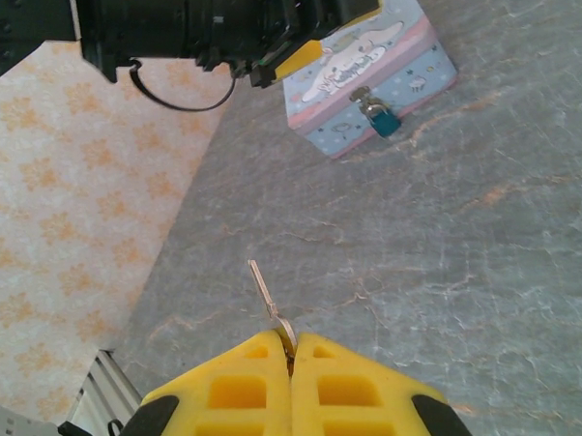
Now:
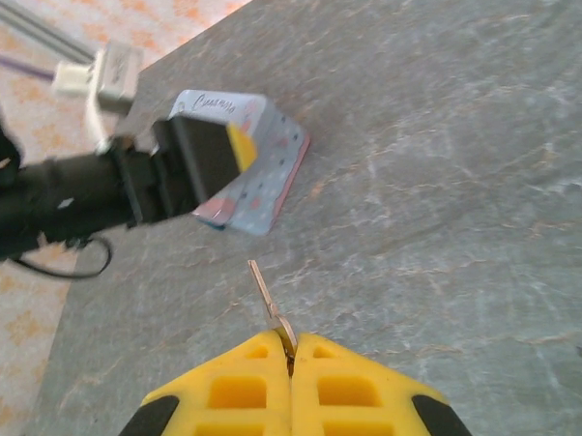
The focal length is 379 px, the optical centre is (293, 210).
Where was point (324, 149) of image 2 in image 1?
[513, 149]
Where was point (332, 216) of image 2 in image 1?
[512, 231]
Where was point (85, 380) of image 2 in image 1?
[177, 321]
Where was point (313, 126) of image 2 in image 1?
[501, 118]
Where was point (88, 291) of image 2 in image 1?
[191, 235]
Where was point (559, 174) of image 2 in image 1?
out of view
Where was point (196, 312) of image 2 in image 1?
[311, 292]
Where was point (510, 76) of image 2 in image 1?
out of view
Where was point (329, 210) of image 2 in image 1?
[509, 224]
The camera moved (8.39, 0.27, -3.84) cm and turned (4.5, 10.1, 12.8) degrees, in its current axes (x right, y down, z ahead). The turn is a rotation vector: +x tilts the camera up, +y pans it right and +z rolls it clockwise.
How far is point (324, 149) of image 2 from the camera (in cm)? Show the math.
Same point in image 1: (513, 149)
Lens distortion: small
Corrected for the turn = (513, 149) rotated by (-4.5, -10.1, -12.8) degrees = (416, 147)
Shift in x = 416 - 324 = 92 px
Pixels from centre = 416 - 293 = 123 px
Depth = (focal length * move right - pixels from centre * move ahead) / shift = (379 * 8.39 - 123 * (-3.84)) / 92 = (3179.81 - (-472.32)) / 92 = 3652.13 / 92 = 39.7 cm
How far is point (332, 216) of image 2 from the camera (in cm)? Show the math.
Same point in image 1: (512, 231)
Lens distortion: small
Corrected for the turn = (512, 231) rotated by (-4.5, -10.1, -12.8) degrees = (434, 220)
Shift in x = 434 - 332 = 102 px
Pixels from centre = 434 - 293 = 141 px
Depth = (focal length * move right - pixels from centre * move ahead) / shift = (379 * 8.39 - 141 * (-3.84)) / 102 = (3179.81 - (-541.44)) / 102 = 3721.25 / 102 = 36.5 cm
